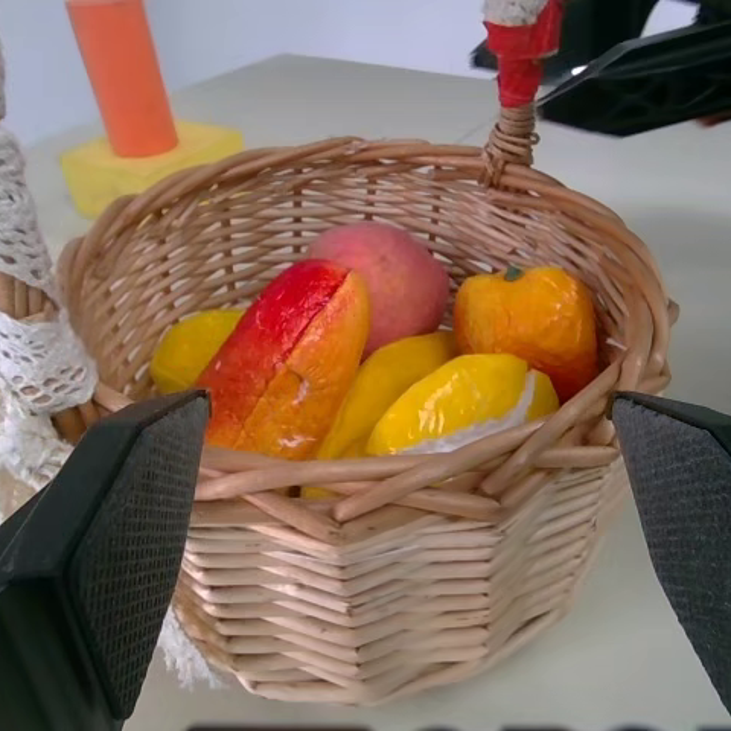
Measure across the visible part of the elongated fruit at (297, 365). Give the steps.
Real span ≈ 4.5 cm
Endpoints: (232, 333), (347, 391)
Span in pixels = √((347 − 232)² + (391 − 333)²) = 129 px
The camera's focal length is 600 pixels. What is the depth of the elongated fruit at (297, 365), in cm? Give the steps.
Distance from the camera = focal length × real span / span in pixels = 600 × 4.5 / 129 = 20.9 cm
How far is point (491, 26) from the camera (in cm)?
20.3
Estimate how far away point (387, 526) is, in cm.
12.9
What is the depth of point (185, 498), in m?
0.093
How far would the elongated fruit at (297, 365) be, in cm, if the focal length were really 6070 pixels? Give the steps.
Distance from the camera = focal length × real span / span in pixels = 6070 × 4.5 / 129 = 211.7 cm
